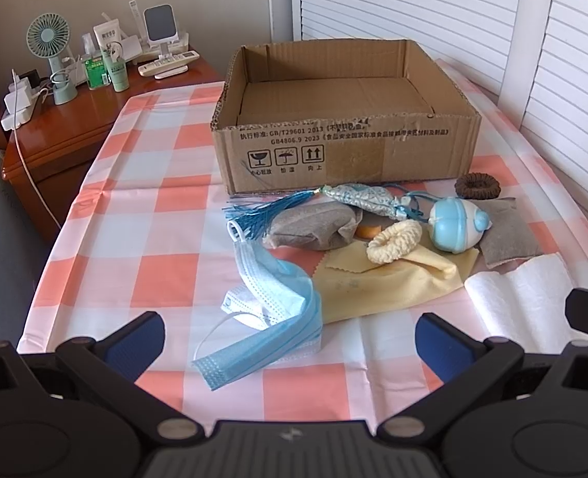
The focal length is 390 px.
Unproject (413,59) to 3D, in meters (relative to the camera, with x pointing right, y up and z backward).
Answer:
(0.172, 0.255, -0.488)

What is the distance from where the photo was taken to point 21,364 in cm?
7.0

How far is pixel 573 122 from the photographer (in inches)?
15.84

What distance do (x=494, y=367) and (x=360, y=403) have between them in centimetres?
17.2

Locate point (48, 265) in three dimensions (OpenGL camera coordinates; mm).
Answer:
(-246, -29, -330)

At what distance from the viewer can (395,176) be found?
1.211ft

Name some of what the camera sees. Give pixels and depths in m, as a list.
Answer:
- open cardboard box [346,156]: 0.349 m
- small fan [49,42]: 0.627 m
- wooden nightstand [78,120]: 0.647 m

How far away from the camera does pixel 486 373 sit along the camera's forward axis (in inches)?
2.98

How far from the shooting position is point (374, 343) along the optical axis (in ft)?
0.86

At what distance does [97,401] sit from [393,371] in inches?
8.57

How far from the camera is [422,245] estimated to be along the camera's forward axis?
30.4cm

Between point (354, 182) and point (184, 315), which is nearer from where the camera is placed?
point (184, 315)

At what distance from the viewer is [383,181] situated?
373 mm

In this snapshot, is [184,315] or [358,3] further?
[358,3]

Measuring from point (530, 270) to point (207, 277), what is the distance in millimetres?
274

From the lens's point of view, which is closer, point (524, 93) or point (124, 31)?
point (524, 93)

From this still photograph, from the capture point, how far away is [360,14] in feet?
2.53

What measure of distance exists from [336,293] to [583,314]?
180 millimetres
